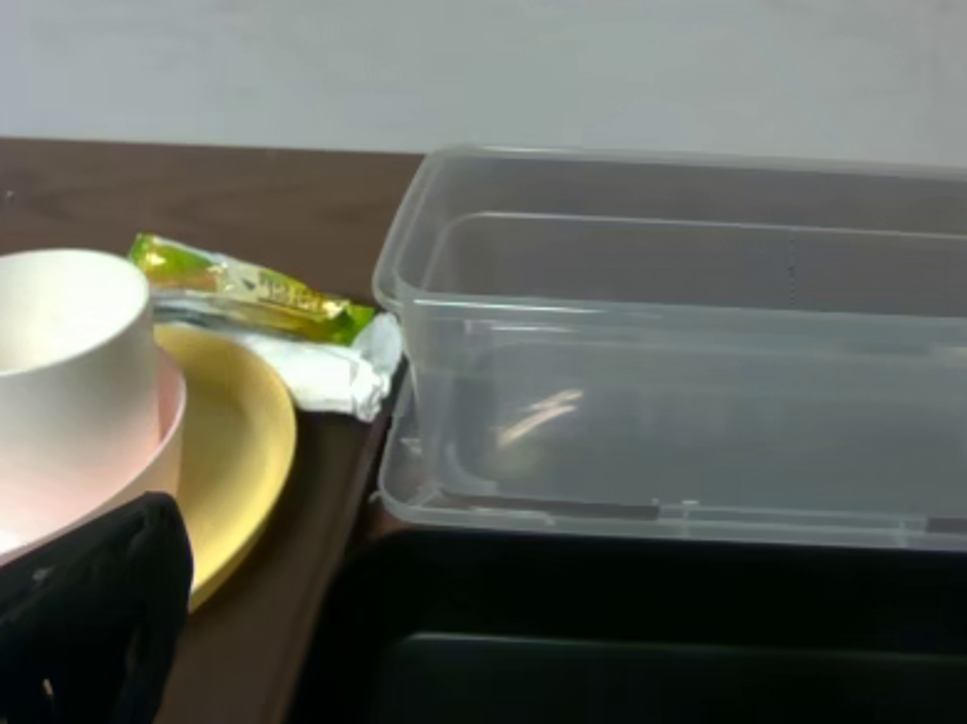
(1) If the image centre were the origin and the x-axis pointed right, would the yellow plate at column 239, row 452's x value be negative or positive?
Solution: Negative.
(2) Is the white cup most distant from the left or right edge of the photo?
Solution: Right.
